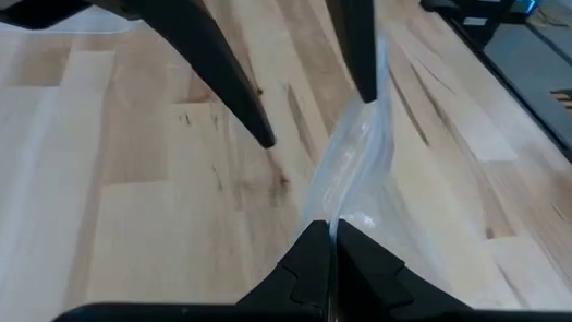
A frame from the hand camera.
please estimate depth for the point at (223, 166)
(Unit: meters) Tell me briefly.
The point at (223, 166) is at a depth of 0.266 meters.
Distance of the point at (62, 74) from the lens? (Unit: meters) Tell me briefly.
From the lens, the point at (62, 74) is about 0.307 meters away.
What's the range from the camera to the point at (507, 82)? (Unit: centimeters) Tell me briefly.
From the viewpoint of this photo, the point at (507, 82) is 40.1 centimeters away.
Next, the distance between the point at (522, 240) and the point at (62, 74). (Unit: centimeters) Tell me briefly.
Taking depth into account, the point at (522, 240) and the point at (62, 74) are 39.6 centimeters apart.
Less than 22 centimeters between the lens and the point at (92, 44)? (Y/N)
N
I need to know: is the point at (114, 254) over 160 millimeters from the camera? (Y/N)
Y
